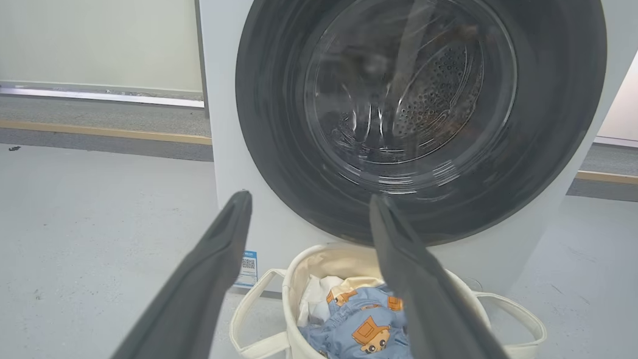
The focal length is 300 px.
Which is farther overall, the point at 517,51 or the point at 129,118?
the point at 129,118

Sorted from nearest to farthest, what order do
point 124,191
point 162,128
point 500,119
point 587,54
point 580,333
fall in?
point 587,54 < point 500,119 < point 580,333 < point 124,191 < point 162,128

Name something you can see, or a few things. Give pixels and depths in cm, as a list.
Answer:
- perforated steel drum (442,89): 46.0 cm

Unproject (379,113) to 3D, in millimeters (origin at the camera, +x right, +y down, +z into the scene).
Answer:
(99, -109, 490)

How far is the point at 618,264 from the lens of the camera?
0.88 m

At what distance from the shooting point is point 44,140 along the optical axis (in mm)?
1273

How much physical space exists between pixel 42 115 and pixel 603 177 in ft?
7.83

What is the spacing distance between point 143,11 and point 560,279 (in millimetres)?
1806

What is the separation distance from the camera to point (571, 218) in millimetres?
1069

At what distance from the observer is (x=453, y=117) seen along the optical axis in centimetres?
47.7

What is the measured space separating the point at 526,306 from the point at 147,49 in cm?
170.7

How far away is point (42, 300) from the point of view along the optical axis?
0.65m

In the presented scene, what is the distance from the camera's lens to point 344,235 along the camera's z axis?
53.0cm

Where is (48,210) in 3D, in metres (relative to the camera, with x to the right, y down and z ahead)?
(-0.847, 0.097, 0.917)

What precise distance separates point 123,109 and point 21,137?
0.43 m

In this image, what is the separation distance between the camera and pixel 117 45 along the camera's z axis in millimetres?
1344

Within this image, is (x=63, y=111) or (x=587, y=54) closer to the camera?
(x=587, y=54)

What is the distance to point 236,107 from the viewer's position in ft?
1.46
